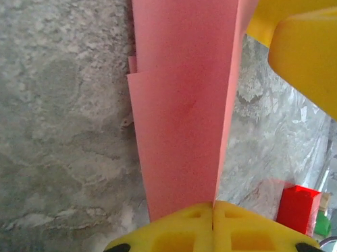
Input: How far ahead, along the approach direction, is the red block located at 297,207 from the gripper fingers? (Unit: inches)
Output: ~5.5 in
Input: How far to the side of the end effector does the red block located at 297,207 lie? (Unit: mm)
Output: 91 mm to the right
